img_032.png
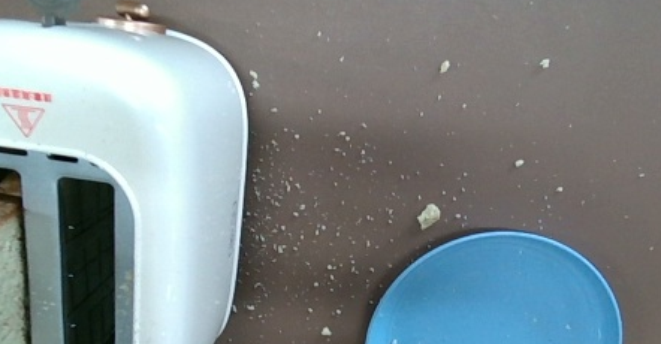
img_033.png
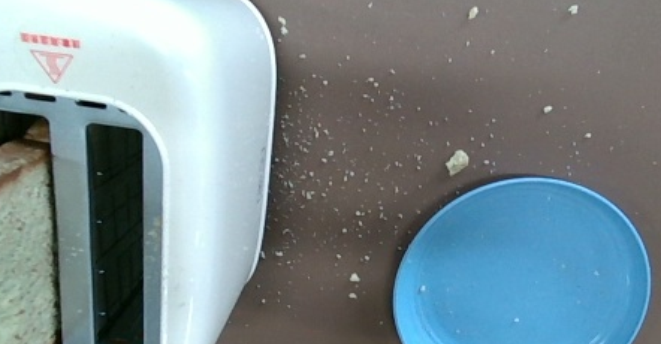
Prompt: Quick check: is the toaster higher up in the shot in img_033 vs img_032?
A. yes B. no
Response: A

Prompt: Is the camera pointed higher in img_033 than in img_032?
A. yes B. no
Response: B

